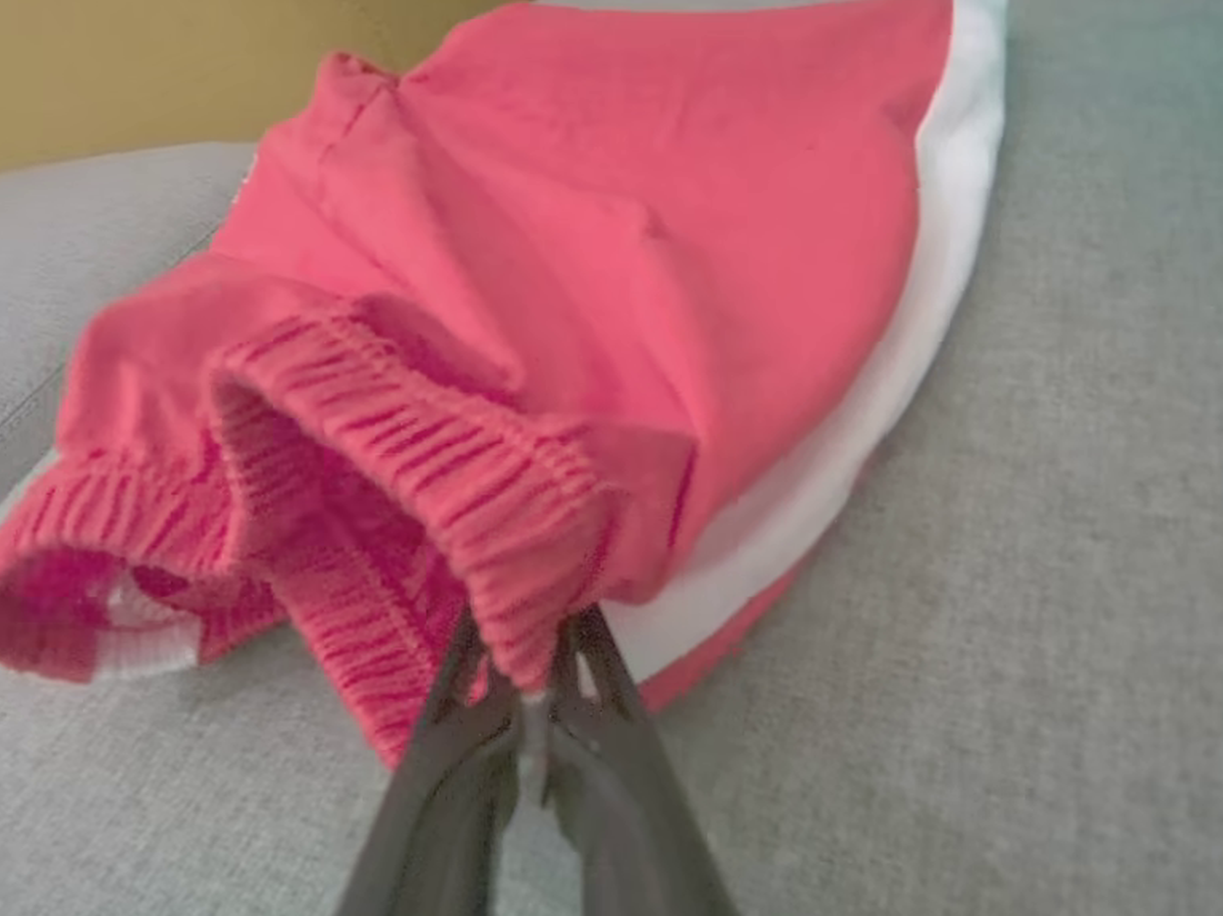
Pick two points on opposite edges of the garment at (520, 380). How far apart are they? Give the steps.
Actual size ~ 16.0 cm
Edge pixels: (66, 396), (923, 366)
Apparent size = sqrt((923 - 66)**2 + (396 - 366)**2) = 858 px
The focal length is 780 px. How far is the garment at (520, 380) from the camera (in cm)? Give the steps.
Depth = focal length * actual size / apparent size = 780 * 16.0 / 858 = 14.5 cm
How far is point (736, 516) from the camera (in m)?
0.137
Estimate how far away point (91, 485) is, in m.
0.121
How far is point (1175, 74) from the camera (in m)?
0.204
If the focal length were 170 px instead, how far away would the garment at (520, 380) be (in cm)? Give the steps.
Depth = focal length * actual size / apparent size = 170 * 16.0 / 858 = 3.2 cm
